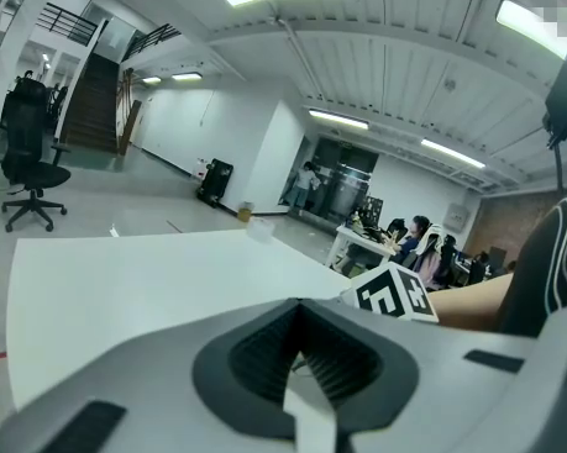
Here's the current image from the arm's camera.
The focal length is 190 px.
distance from pixel column 451, row 238 to pixel column 336, row 77 (m) = 3.07
distance from pixel column 167, row 127 to pixel column 273, row 77 (m) = 2.96
distance from pixel column 172, row 110 to pixel column 215, row 143 (m) = 1.99
farther from viewpoint pixel column 215, row 143 vs pixel column 167, row 127 = pixel column 167, row 127
pixel column 451, row 238 depth estimate (m) = 2.27
pixel column 336, row 77 camera depth (m) = 2.14
depth diff pixel column 141, row 133 - pixel column 273, row 77 (m) = 1.53
distance camera to pixel column 172, row 110 (m) = 3.76
